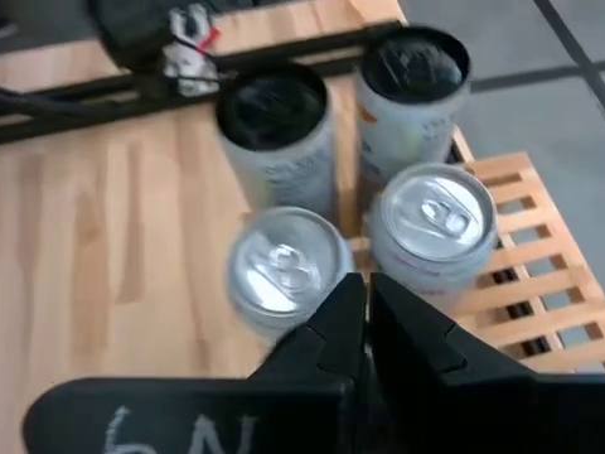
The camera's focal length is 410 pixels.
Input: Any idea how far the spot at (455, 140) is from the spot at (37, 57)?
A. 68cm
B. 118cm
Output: A
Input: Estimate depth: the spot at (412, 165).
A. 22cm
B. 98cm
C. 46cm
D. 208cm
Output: A
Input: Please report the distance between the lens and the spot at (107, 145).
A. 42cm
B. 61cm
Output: B
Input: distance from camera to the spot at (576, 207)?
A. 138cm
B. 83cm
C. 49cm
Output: A
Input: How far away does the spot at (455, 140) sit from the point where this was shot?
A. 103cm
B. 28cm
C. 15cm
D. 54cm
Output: D
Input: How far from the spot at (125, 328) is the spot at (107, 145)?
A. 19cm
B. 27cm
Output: B
